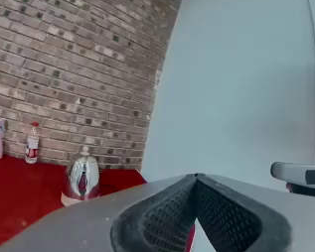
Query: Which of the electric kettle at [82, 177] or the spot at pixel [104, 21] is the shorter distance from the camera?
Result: electric kettle at [82, 177]
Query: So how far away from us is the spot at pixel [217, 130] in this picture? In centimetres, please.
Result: 66.0
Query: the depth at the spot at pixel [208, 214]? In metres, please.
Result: 0.094
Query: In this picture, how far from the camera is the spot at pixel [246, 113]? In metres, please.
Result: 0.543
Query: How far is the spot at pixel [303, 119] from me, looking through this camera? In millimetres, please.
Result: 357
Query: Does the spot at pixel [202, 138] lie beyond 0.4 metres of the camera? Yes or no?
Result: yes
